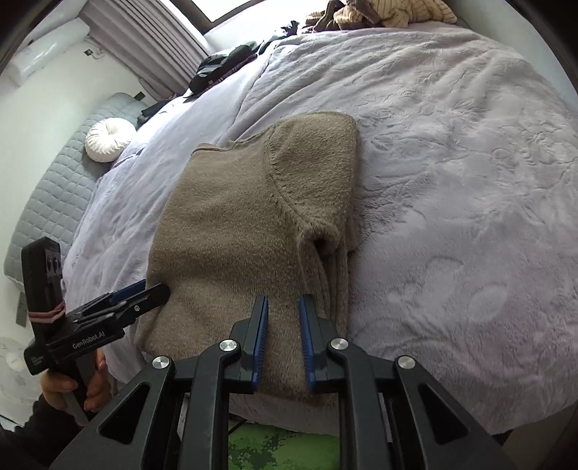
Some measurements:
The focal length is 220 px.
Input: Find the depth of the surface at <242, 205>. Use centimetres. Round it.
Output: 18 centimetres
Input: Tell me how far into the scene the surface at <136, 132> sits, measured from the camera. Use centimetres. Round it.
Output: 112 centimetres
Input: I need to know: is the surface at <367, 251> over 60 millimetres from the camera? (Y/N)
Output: Y
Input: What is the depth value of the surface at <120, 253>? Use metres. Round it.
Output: 0.35 metres
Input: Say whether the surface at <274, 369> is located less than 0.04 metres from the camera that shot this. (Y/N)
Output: N
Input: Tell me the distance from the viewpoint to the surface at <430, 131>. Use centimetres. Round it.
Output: 17 centimetres
